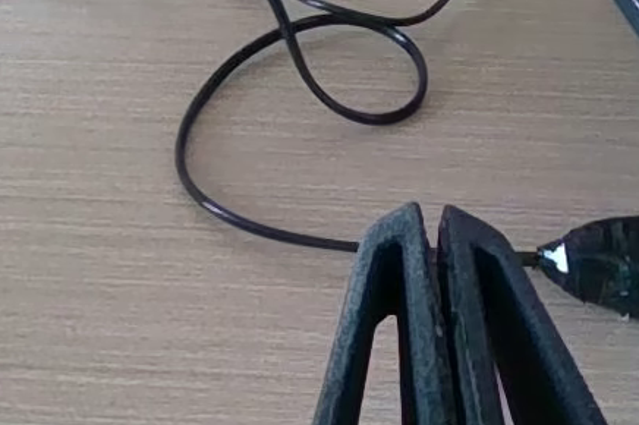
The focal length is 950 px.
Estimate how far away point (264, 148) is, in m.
0.35
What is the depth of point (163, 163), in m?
0.34
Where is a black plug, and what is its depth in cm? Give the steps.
Pixel: (620, 263)
Edge pixels: (606, 219), (606, 308)
Span in pixels = 308 - 219 = 89 px
Actual span ≈ 2.8 cm
Depth = focal length · actual span / span in pixels = 950 · 2.8 / 89 = 29.9 cm
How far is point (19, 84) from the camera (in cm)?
37.2
